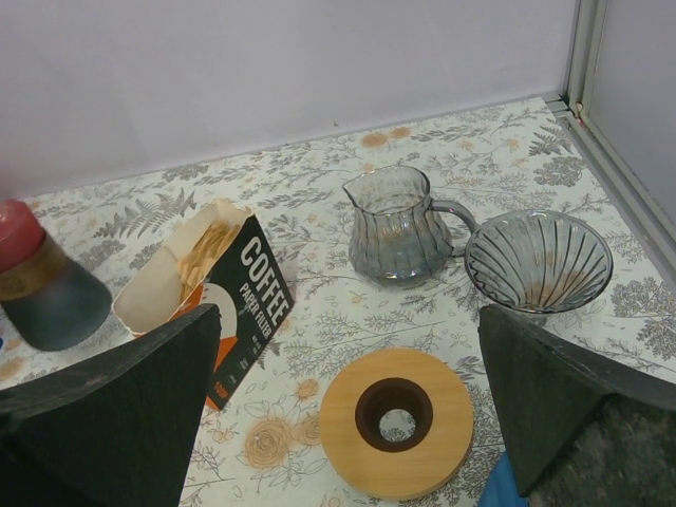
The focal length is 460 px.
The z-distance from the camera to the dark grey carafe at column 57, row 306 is 42.1cm.
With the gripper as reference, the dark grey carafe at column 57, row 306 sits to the left.
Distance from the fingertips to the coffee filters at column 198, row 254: 28.4cm.
